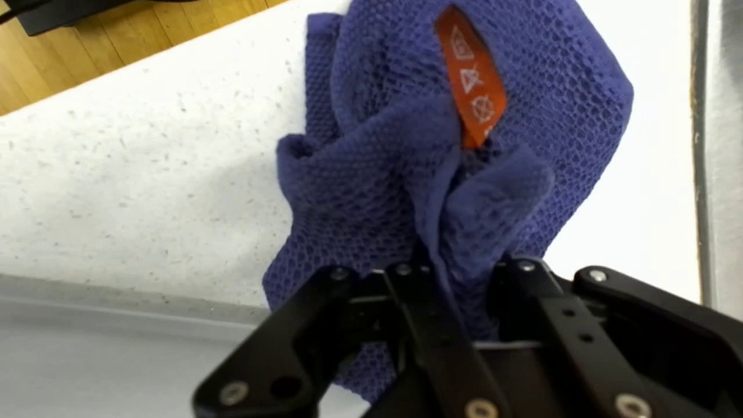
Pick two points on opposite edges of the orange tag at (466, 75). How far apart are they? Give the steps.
Physical span ≈ 1.7 cm
Edge pixels: (449, 79), (496, 69)
Span in pixels = √((496 − 449)² + (79 − 69)²) = 48 px
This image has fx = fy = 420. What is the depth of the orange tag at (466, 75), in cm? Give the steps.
Distance = focal length × physical span / span in pixels = 420 × 1.7 / 48 = 14.9 cm
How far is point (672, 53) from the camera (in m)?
0.207
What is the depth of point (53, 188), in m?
0.196
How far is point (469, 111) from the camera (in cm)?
14.7
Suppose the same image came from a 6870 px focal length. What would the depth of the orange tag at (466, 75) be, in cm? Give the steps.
Distance = focal length × physical span / span in pixels = 6870 × 1.7 / 48 = 243.3 cm
